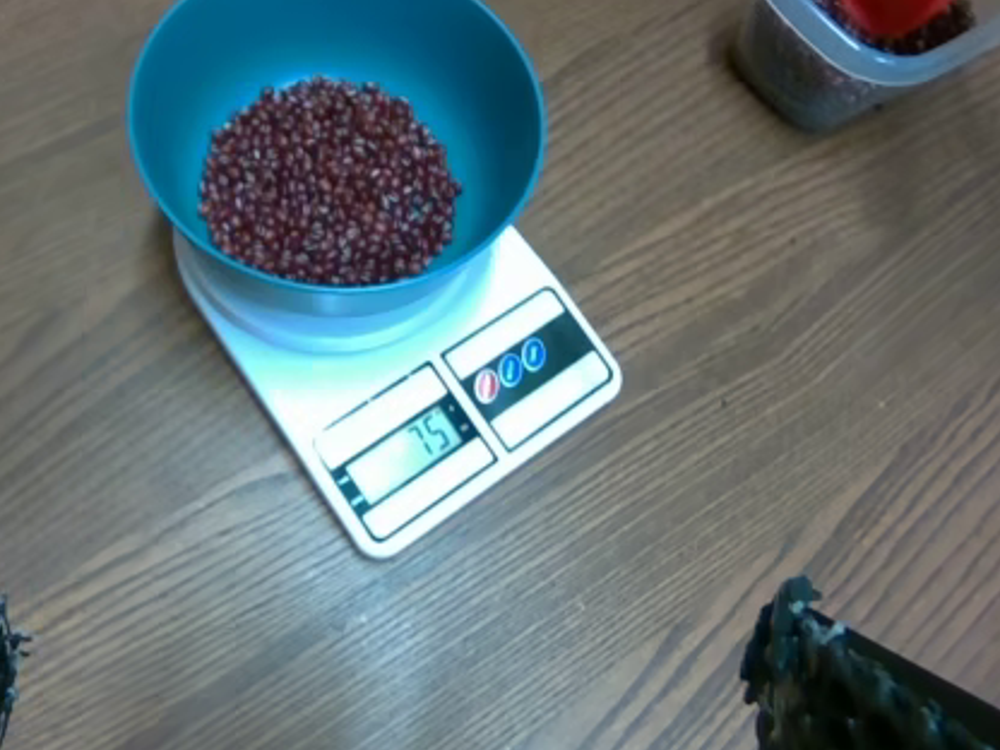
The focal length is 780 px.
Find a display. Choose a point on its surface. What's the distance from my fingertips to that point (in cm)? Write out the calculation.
Where the fingertips would meet: pixel (386, 638), depth ≈ 9.5 cm
Display: pixel (424, 441), depth ≈ 35.2 cm
Ahead = object depth - fingertip depth = 35.2 - 9.5 = 25.7 cm
Right of the fingertips ≈ 1.5 cm
Down from the fingertips ≈ 0.2 cm
Distance = √(ahead² + right² + down²) = √(25.7² + 1.5² + 0.2²) = 25.7 cm
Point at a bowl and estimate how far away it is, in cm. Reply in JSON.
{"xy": [337, 13], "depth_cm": 36.0}
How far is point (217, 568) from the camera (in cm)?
34.1
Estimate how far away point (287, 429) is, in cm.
34.5
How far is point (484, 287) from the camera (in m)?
0.377
